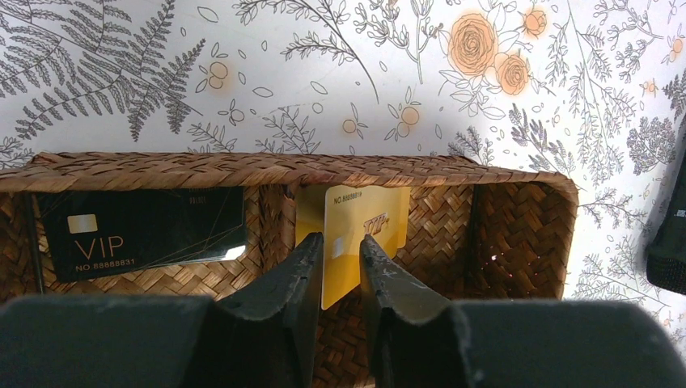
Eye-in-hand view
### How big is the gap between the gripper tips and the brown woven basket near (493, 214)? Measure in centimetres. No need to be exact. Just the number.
13

